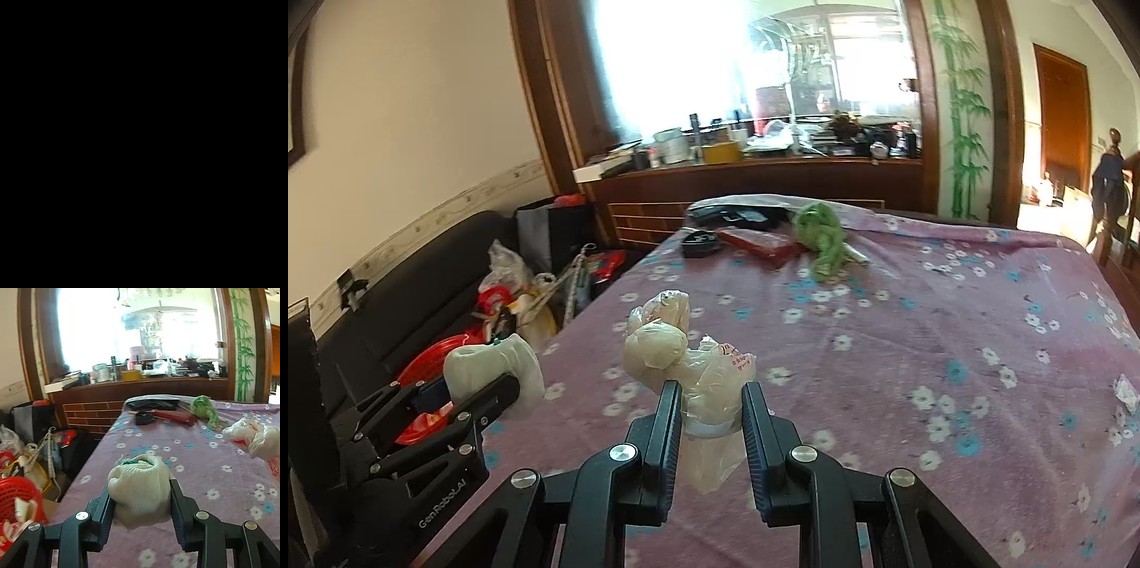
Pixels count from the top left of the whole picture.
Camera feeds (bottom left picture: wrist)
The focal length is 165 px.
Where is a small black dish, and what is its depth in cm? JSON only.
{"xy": [143, 418], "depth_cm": 52.8}
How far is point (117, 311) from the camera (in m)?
0.832
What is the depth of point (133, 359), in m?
0.920
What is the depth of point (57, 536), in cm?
6.4
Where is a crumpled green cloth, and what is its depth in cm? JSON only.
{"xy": [203, 409], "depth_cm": 51.0}
